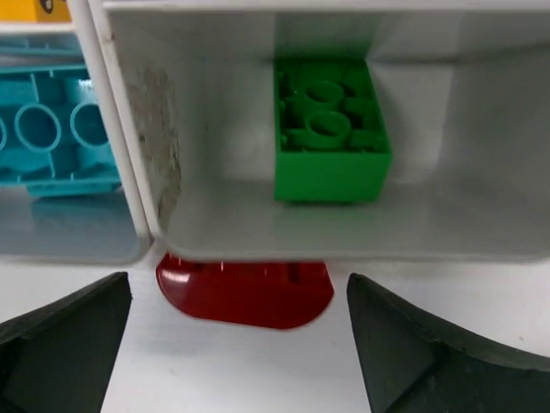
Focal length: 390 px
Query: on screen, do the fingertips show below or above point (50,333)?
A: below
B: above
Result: B
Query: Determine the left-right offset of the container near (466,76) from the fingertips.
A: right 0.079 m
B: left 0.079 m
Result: A
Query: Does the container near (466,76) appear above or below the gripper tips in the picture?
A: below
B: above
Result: B
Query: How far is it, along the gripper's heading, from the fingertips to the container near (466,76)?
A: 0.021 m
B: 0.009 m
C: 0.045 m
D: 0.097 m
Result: C
